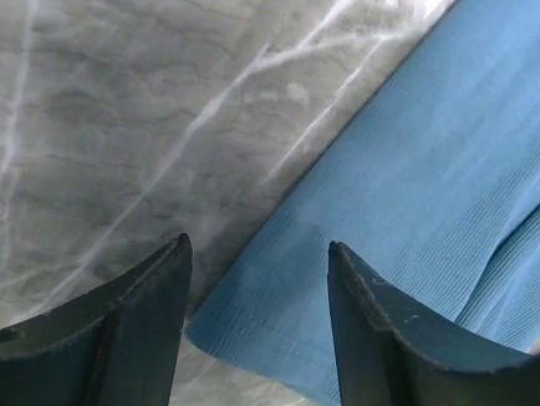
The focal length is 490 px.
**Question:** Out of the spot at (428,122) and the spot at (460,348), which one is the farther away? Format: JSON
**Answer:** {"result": "spot at (428,122)"}

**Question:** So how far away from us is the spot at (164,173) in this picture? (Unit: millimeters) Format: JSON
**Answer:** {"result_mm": 140}

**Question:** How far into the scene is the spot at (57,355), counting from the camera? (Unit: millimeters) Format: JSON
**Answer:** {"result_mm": 64}

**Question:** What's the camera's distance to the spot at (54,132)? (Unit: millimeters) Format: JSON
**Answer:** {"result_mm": 122}

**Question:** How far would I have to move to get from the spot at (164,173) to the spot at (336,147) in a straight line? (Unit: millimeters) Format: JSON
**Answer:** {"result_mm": 58}

